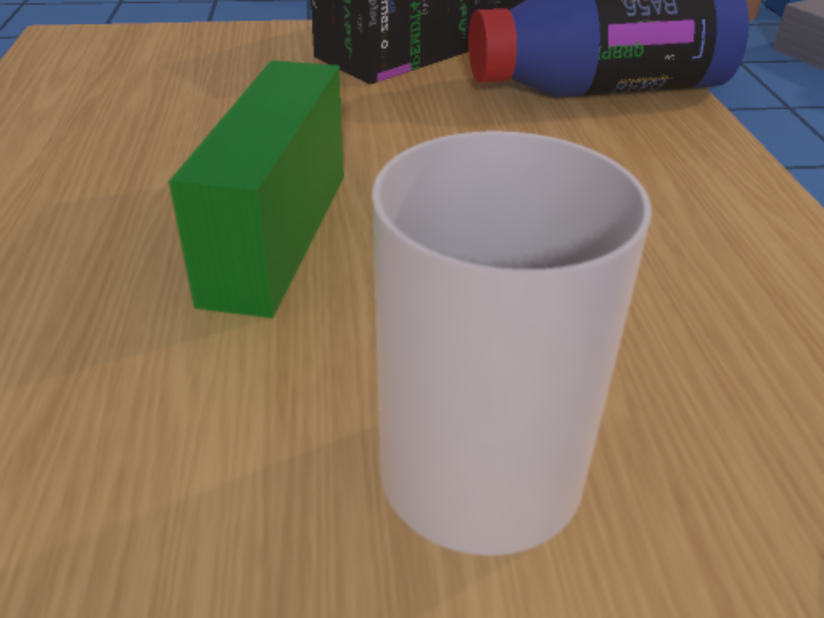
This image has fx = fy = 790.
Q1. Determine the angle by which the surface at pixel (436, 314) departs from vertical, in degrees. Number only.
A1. 0

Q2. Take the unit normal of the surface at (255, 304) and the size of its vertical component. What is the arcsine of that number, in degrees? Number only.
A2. 0

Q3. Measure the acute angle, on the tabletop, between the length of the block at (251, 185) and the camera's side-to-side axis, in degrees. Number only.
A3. 80

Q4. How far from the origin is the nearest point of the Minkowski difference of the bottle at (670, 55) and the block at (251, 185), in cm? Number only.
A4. 8.2

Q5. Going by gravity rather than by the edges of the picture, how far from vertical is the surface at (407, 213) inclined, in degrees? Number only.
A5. 0

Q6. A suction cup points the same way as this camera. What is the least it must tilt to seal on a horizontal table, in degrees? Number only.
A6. 51

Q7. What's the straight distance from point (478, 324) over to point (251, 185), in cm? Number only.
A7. 10.0

